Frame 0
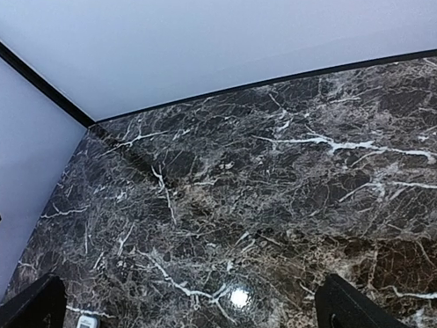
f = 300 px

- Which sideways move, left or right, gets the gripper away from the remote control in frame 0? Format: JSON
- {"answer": "right"}
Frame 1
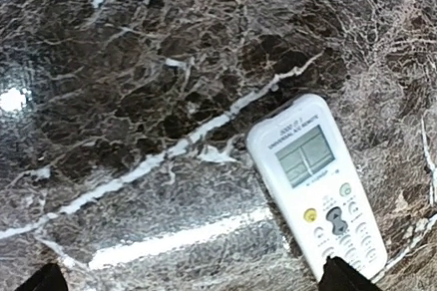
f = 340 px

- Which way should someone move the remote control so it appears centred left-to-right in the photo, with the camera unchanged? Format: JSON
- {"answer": "left"}
